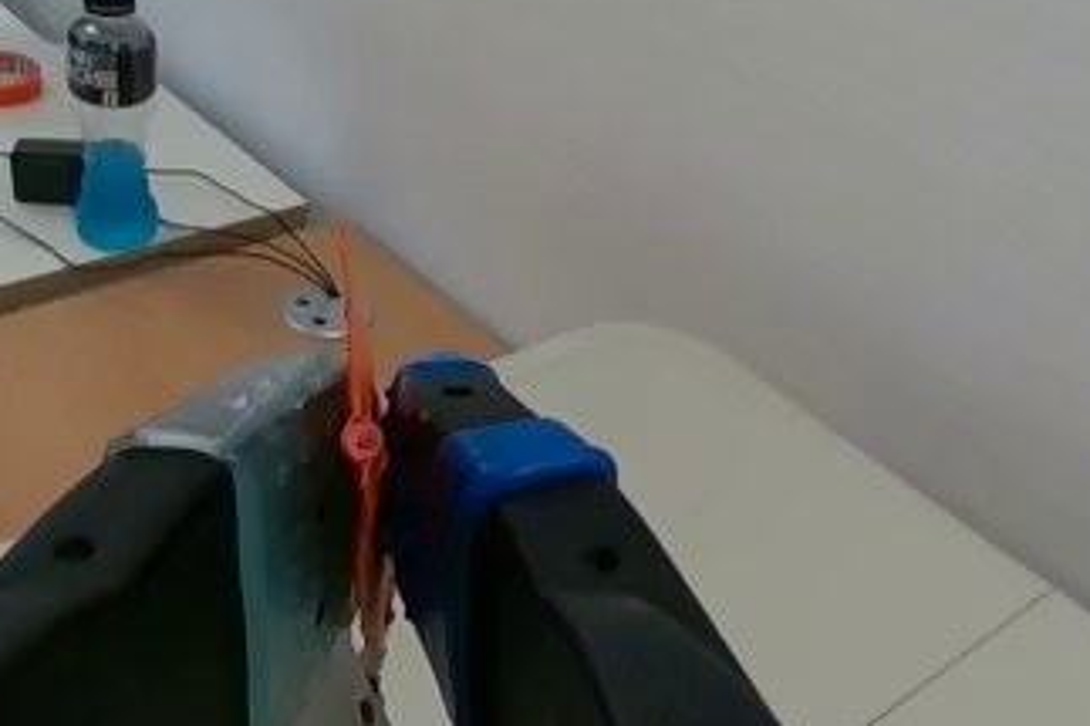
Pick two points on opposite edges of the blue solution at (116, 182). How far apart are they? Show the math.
Real span ≈ 9.2 cm
Opposite edges: (116, 143), (116, 251)
Span in the image = 251 - 143 = 108 px
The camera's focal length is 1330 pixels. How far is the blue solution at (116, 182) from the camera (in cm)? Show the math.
Depth = focal length * real span / span in the image = 1330 * 9.2 / 108 = 113.3 cm
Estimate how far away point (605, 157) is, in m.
0.947
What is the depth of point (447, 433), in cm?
11.1
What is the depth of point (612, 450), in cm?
65.7
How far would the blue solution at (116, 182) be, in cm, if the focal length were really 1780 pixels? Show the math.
Depth = focal length * real span / span in the image = 1780 * 9.2 / 108 = 151.6 cm
